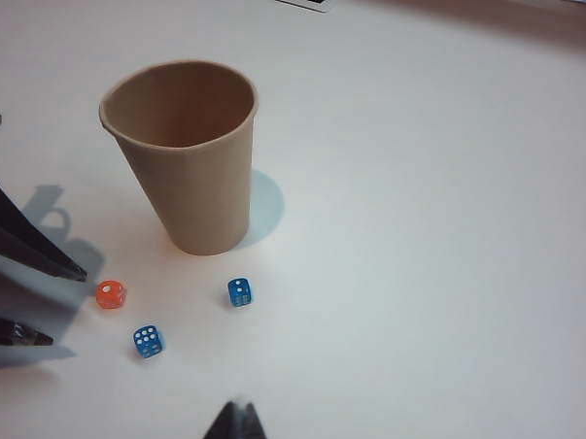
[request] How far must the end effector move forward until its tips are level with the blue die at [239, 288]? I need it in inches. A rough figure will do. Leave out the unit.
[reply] 5
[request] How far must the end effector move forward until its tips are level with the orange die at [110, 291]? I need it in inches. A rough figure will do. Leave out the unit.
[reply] 5
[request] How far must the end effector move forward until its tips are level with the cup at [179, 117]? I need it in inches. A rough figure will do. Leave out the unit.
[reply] 8
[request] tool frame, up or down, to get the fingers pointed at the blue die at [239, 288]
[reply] down
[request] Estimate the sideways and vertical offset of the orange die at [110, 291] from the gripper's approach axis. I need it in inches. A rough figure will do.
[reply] 3 left / 3 down
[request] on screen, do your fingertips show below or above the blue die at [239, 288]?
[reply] below
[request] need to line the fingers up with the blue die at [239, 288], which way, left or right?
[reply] left
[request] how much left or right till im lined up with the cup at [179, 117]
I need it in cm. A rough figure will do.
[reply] 5 left
